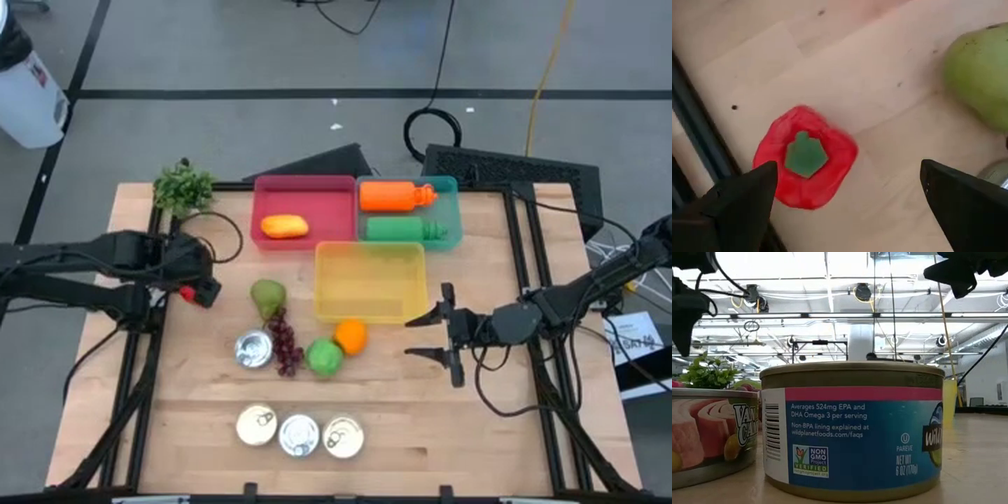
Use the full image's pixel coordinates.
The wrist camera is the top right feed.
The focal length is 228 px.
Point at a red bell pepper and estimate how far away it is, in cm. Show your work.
Position in the image: (805, 165)
Opposite edges: (767, 133), (839, 186)
Size in the image = sqrt((839 - 767)^2 + (186 - 133)^2) = 89 px
Actual size ≈ 6.0 cm
Depth = focal length * actual size / size in the image = 228 * 6.0 / 89 = 15.4 cm
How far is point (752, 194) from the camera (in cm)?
7.9
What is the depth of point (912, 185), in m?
0.23
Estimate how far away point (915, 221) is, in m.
0.23
